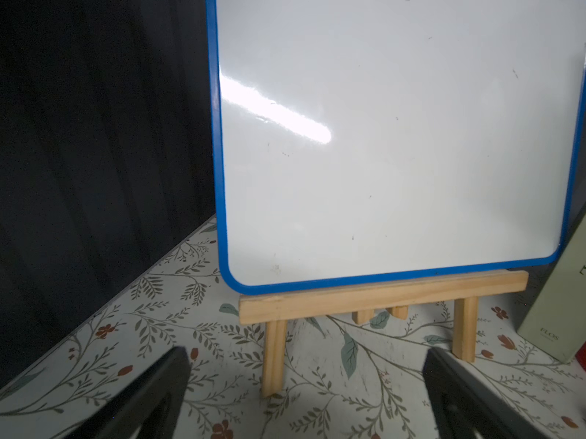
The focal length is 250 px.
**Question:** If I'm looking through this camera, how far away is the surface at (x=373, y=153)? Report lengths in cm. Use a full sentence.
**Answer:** From the viewpoint of this photo, the surface at (x=373, y=153) is 16.8 centimetres away.

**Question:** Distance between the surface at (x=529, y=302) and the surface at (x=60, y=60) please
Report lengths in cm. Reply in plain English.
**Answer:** Straight-line distance, the surface at (x=529, y=302) to the surface at (x=60, y=60): 53.8 centimetres.

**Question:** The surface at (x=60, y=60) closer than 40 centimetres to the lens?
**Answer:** Yes.

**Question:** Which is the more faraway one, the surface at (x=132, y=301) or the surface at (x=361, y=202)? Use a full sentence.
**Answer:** Measured from the camera, the farther of the surface at (x=132, y=301) and the surface at (x=361, y=202) is the surface at (x=132, y=301).

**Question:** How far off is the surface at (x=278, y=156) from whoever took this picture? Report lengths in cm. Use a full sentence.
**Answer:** From the lens, the surface at (x=278, y=156) is about 15.6 centimetres away.

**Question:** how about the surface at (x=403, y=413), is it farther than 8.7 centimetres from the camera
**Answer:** Yes.

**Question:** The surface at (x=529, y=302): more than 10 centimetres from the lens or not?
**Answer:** Yes.

